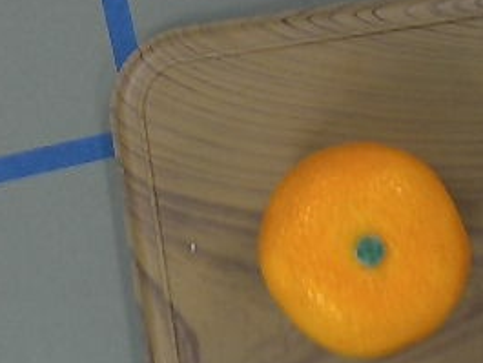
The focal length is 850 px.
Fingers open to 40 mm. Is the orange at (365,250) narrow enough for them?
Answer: nope
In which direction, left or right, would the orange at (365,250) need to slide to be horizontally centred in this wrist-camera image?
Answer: left
